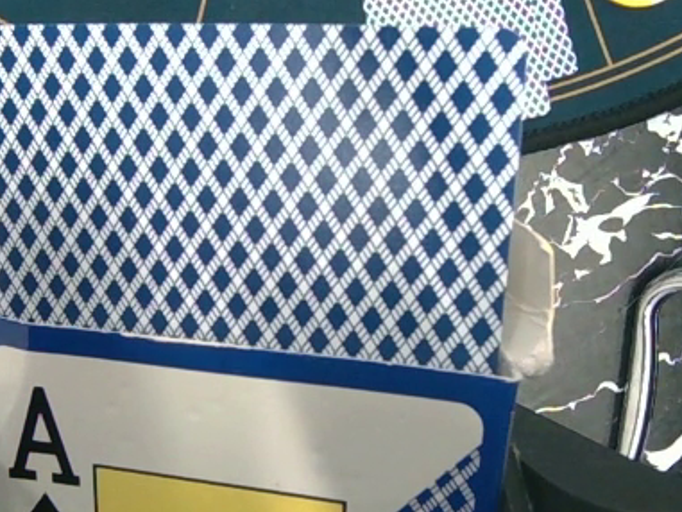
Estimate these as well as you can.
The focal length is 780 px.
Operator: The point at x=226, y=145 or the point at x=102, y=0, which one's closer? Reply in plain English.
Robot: The point at x=102, y=0 and the point at x=226, y=145 differ in depth, and the closer of them is the point at x=226, y=145.
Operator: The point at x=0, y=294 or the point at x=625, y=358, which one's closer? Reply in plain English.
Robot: The point at x=625, y=358 and the point at x=0, y=294 differ in depth, and the closer of them is the point at x=0, y=294.
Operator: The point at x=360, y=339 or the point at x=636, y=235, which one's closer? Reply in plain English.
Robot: The point at x=636, y=235 and the point at x=360, y=339 differ in depth, and the closer of them is the point at x=360, y=339.
